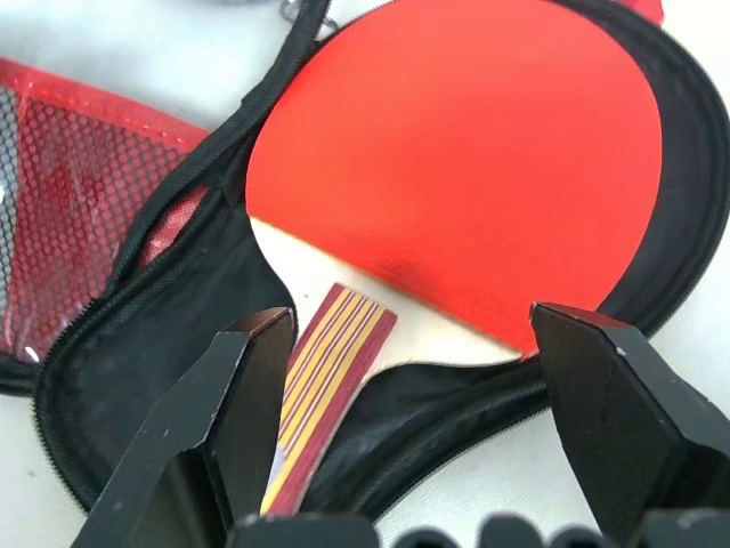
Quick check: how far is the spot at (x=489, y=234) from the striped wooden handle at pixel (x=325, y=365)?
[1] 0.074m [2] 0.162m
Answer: 1
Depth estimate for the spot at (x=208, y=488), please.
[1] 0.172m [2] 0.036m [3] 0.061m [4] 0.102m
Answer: 3
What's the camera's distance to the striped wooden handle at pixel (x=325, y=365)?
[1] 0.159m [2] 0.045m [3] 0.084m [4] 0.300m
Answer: 1
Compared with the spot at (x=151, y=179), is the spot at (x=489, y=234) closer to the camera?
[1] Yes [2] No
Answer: 1
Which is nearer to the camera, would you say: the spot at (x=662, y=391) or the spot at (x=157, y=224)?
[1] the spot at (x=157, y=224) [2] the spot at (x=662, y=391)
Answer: 2
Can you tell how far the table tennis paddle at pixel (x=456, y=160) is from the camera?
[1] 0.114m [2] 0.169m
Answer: 2
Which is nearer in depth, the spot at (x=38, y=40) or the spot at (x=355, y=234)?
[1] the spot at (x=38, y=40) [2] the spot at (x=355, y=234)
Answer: 2
